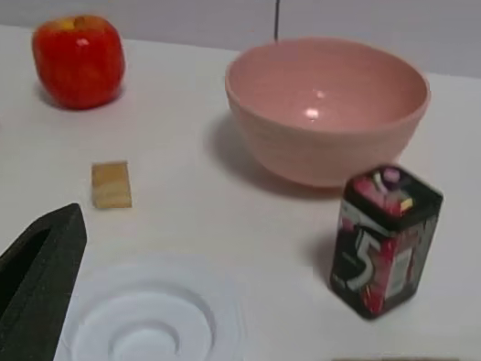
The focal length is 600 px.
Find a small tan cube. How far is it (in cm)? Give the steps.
Pixel: (112, 185)
Opposite edges: (109, 163), (112, 208)
Size in pixels = sqrt((112 - 109)**2 + (208 - 163)**2) = 45 px
Physical size ~ 3.3 cm
Depth = focal length * physical size / size in pixels = 600 * 3.3 / 45 = 44.0 cm
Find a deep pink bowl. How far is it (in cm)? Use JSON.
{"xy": [326, 109], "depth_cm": 50.5}
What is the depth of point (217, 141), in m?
0.504
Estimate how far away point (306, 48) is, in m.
0.486
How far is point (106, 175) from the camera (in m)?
0.420
